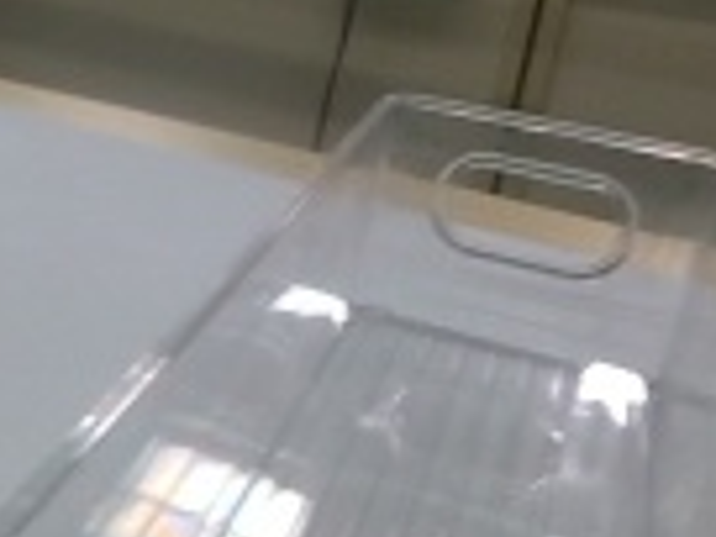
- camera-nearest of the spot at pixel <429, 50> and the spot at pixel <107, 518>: The spot at pixel <107, 518>.
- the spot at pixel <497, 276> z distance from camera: 377mm.
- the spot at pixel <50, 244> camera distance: 392mm.
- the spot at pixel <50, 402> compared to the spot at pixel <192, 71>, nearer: The spot at pixel <50, 402>.
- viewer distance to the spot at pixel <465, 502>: 298mm.
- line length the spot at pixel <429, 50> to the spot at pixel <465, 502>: 1315mm.
